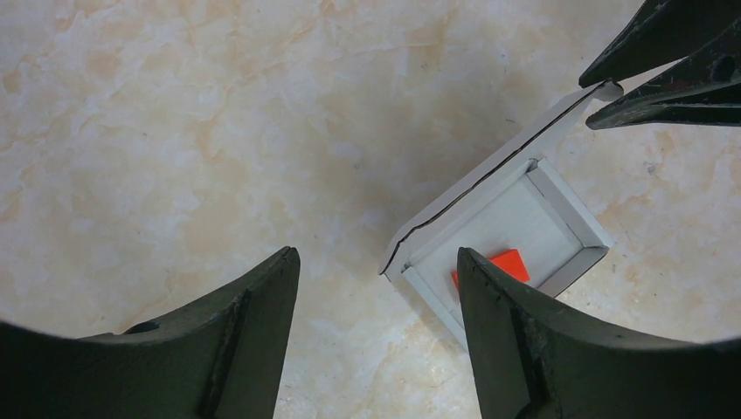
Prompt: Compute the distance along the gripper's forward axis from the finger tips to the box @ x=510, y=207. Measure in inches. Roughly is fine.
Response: 4 inches

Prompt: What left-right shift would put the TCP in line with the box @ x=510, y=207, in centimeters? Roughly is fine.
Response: right by 10 centimeters

